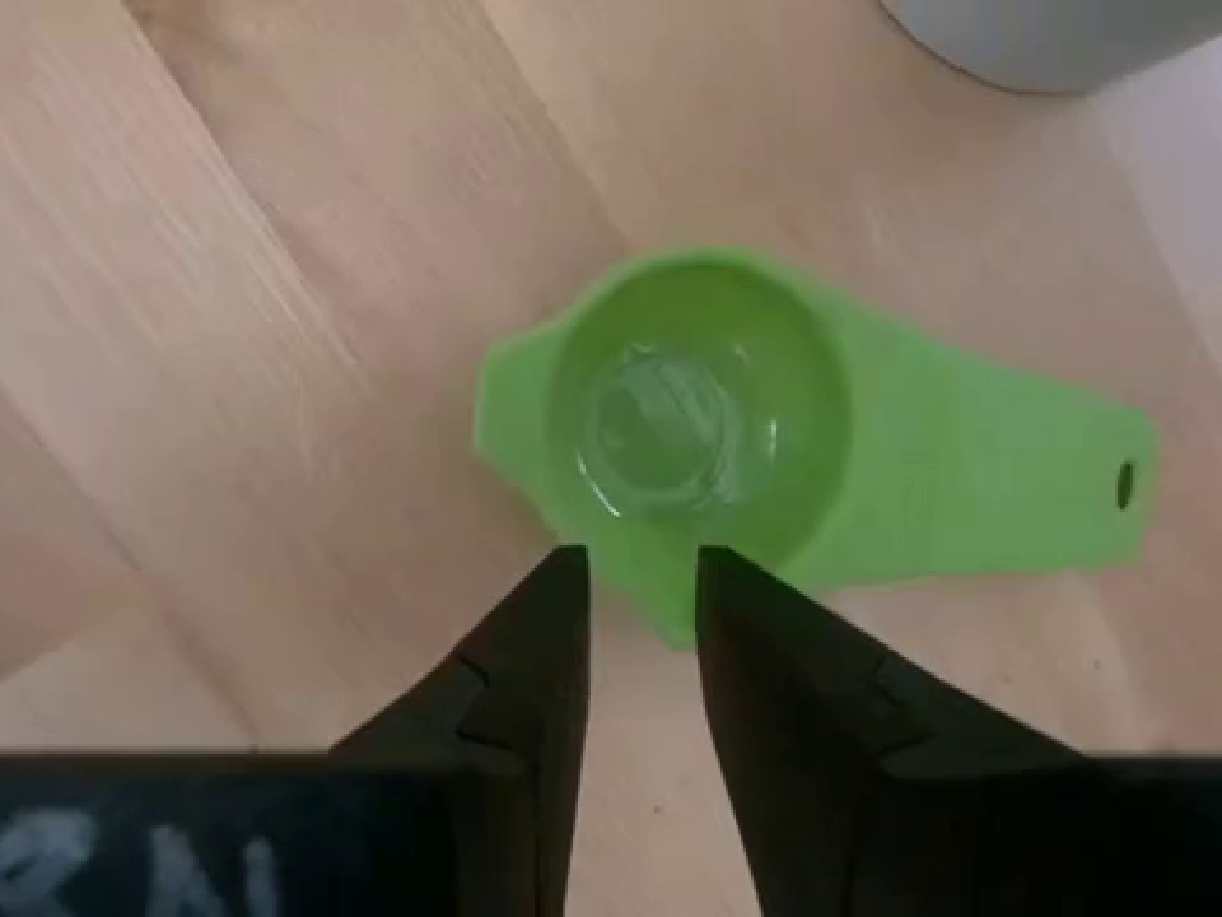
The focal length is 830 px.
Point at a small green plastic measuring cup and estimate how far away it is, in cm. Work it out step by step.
Location: (780, 459)
Edge pixels: (785, 276), (844, 583)
Apparent size = sqrt((844 - 785)**2 + (583 - 276)**2) = 313 px
Physical size ~ 4.7 cm
Distance = focal length * physical size / apparent size = 830 * 4.7 / 313 = 12.5 cm
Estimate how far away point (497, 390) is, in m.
0.11
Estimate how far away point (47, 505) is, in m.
0.12
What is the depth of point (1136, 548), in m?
0.15
